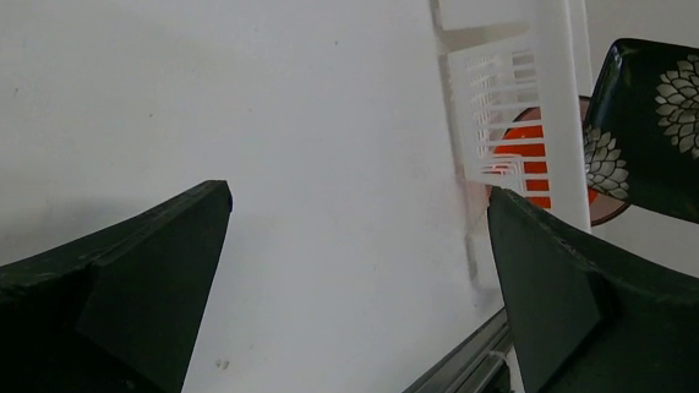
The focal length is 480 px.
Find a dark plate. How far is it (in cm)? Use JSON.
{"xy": [675, 130], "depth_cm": 55.5}
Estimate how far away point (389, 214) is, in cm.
41.2
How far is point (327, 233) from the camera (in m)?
0.326
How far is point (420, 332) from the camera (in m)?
0.453
